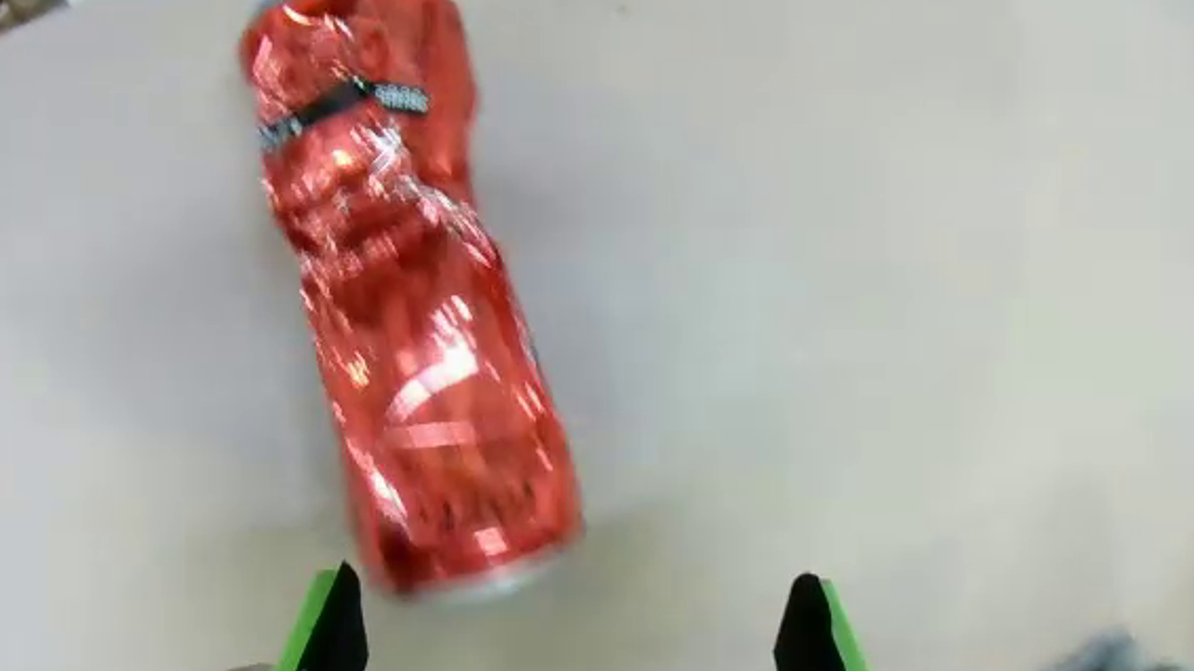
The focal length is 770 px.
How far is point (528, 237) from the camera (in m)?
0.191
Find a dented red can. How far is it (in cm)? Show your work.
Pixel: (412, 387)
Endpoints: (305, 306), (501, 256)
Size in pixels = sqrt((501 - 305)^2 + (306 - 256)^2) = 202 px
Real size: about 4.1 cm
Distance = focal length * real size / size in pixels = 770 * 4.1 / 202 = 15.6 cm
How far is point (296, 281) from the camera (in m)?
0.184
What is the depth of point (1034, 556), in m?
0.224
